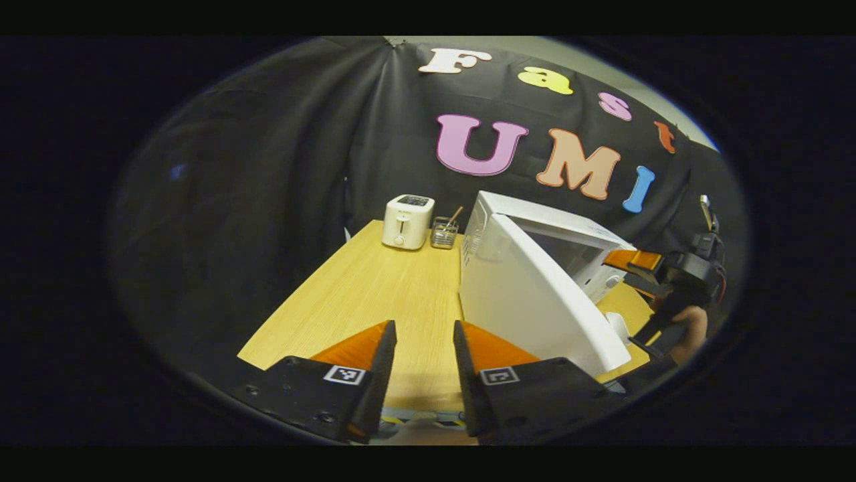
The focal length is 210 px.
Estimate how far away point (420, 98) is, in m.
0.591
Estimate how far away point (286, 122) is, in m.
0.342
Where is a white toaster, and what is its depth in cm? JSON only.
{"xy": [408, 221], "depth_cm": 57.0}
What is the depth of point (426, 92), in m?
0.576
